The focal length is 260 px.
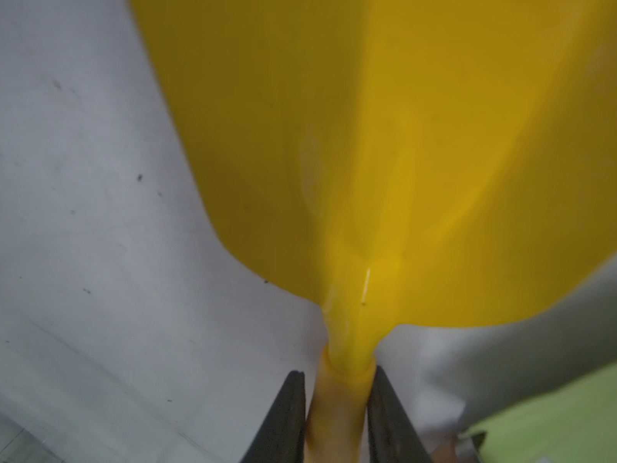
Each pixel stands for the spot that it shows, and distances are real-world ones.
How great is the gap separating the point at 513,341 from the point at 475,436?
0.121 ft

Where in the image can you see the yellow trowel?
(383,140)

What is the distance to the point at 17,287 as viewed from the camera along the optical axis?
11.2cm

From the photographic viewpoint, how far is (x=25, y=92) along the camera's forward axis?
6.4 cm

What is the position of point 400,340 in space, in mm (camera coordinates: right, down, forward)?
(28, 31, 77)

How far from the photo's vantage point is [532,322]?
61mm

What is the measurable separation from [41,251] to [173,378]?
71 millimetres

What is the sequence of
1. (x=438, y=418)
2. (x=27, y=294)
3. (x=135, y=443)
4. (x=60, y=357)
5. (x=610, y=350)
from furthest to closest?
(x=135, y=443) > (x=60, y=357) > (x=27, y=294) > (x=438, y=418) > (x=610, y=350)

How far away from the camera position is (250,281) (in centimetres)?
7.9

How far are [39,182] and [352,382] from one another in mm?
103

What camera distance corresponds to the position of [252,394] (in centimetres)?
11.5

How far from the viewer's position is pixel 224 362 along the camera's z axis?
10.6 centimetres

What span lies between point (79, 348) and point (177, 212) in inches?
4.36

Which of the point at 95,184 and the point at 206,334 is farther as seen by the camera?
the point at 206,334

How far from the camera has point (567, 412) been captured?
0.07 metres

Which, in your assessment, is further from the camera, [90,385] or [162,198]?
[90,385]

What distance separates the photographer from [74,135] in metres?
0.07

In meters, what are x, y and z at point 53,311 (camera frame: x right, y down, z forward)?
(-0.109, 0.032, 0.117)
